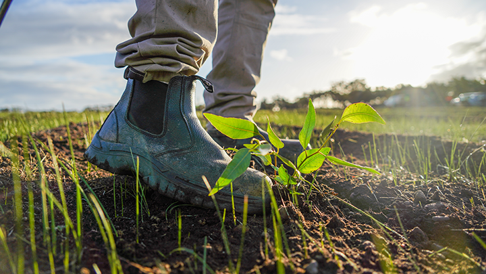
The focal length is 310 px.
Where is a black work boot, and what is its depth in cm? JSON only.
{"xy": [169, 146], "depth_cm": 49.9}
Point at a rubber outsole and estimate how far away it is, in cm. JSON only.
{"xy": [161, 176], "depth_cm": 48.0}
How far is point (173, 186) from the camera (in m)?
0.471
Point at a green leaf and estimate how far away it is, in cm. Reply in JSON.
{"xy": [233, 126], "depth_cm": 41.6}
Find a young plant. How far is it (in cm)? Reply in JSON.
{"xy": [277, 144], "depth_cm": 43.3}
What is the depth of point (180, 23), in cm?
49.4
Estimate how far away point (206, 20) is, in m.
0.531
